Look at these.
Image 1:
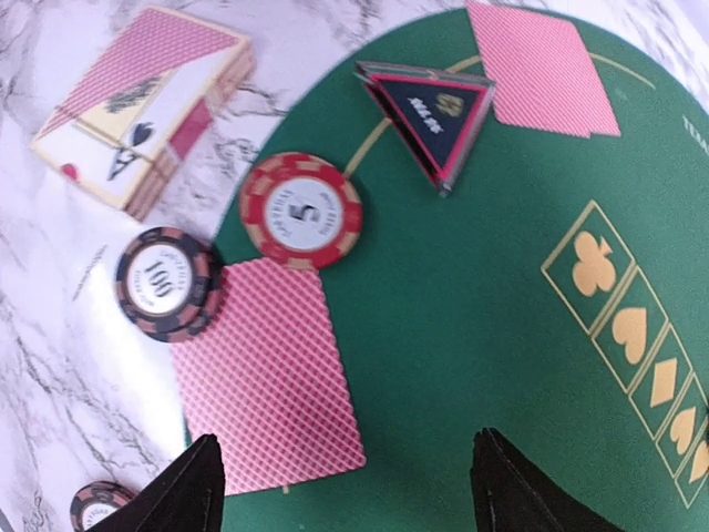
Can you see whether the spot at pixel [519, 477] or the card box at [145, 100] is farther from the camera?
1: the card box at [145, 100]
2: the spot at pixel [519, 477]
1
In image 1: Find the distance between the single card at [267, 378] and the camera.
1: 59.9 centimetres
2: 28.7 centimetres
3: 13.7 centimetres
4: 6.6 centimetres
3
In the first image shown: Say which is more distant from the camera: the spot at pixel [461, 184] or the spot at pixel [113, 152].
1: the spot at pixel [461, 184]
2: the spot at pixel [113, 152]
1
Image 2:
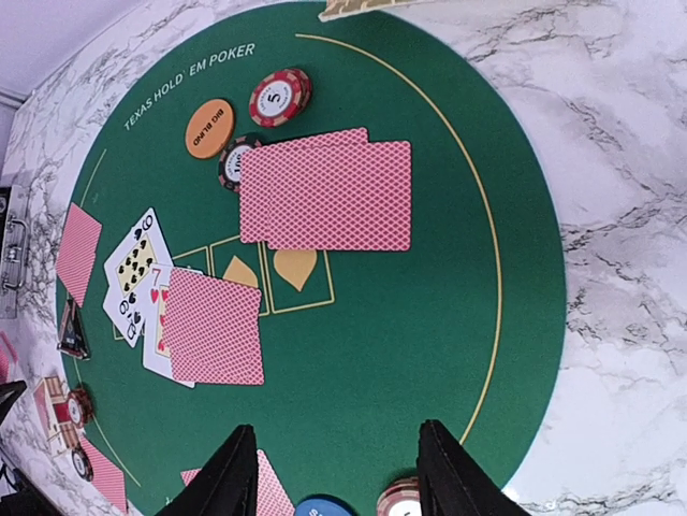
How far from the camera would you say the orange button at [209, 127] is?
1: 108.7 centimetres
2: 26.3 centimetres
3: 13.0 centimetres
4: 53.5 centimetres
2
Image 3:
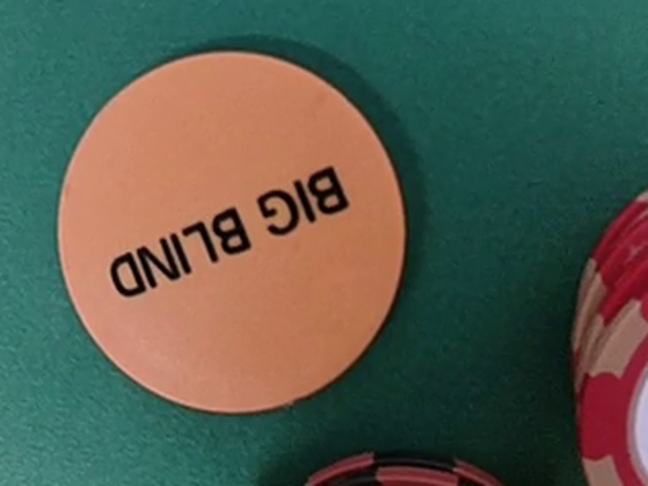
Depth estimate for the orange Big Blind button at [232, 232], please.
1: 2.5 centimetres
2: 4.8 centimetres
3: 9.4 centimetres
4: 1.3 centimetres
3
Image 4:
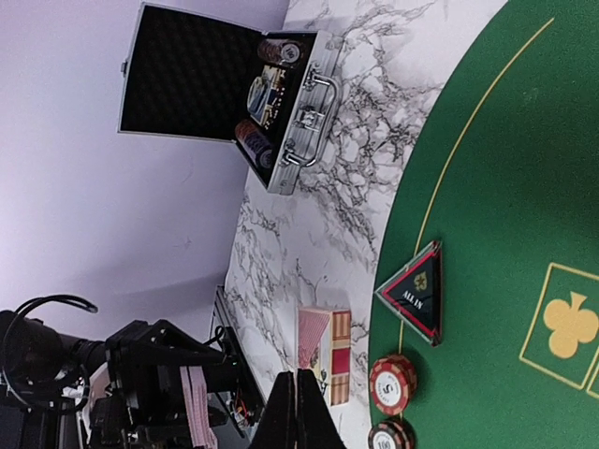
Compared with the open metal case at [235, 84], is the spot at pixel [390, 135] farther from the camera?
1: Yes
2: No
2
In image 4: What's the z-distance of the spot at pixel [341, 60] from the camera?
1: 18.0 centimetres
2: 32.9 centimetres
2
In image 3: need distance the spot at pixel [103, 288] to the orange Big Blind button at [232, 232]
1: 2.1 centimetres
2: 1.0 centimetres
1
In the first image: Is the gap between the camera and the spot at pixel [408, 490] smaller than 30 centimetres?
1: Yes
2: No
1
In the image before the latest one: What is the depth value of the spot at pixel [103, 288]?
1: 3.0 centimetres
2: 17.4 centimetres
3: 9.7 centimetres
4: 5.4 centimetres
3
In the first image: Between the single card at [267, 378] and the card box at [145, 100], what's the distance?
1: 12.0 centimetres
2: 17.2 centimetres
1
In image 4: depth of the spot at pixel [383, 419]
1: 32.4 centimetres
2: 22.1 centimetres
2
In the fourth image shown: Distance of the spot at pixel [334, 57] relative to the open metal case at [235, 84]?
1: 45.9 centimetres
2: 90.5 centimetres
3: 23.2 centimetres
3
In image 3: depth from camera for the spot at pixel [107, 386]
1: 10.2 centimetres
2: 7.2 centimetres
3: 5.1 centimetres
1
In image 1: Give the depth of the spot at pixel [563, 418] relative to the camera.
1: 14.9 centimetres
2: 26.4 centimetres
1
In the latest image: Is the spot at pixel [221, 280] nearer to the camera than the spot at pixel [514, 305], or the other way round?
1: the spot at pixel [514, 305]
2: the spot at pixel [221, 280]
1
